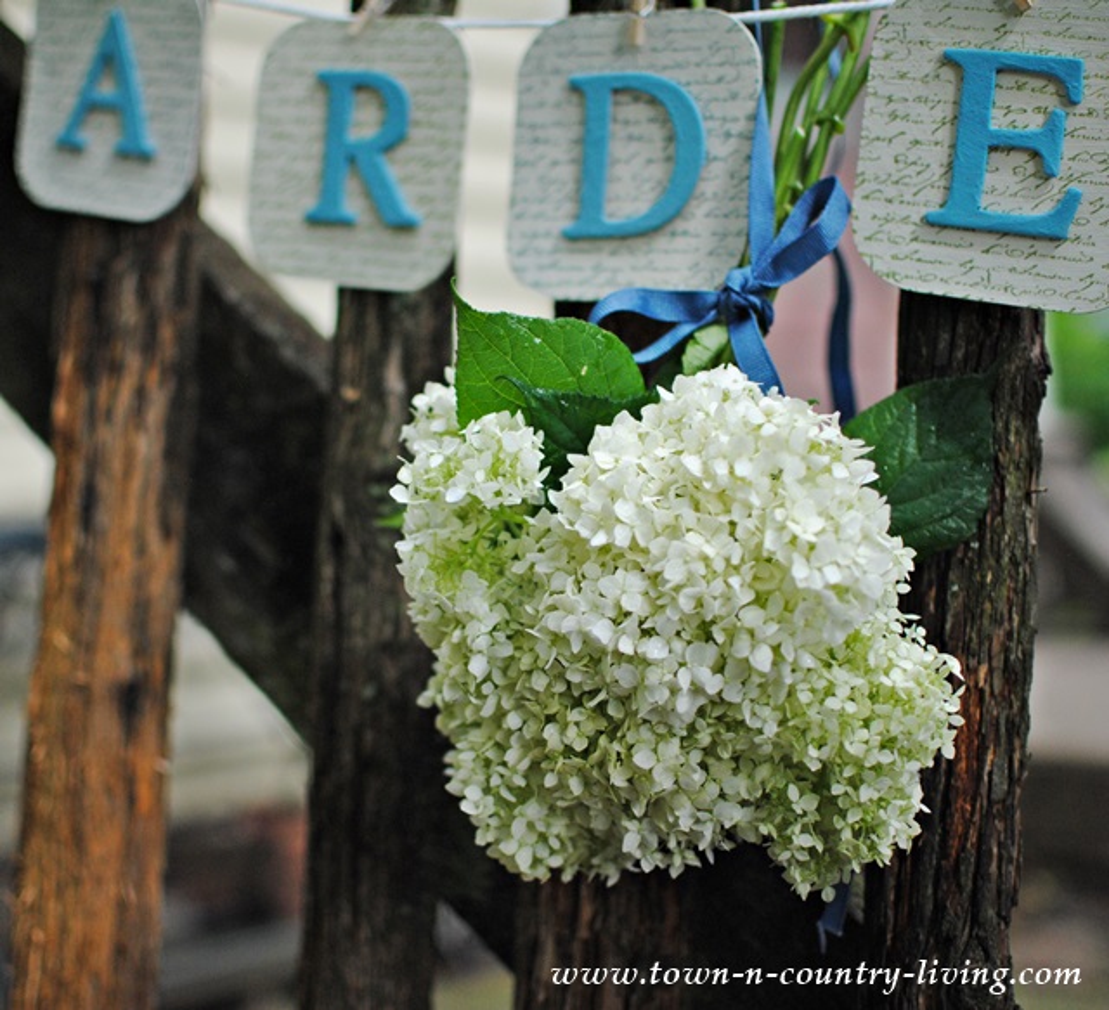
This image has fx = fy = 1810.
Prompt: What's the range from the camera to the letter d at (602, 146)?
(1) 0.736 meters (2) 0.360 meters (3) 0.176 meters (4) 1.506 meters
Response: 1

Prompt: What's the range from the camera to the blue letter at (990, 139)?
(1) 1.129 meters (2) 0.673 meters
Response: 2

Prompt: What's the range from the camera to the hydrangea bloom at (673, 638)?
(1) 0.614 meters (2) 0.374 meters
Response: 1

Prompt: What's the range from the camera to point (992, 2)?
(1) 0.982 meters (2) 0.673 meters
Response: 2

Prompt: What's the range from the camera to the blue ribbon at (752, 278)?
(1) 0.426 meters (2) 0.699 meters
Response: 2

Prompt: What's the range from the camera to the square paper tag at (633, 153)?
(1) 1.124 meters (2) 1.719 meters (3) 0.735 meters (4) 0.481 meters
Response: 3

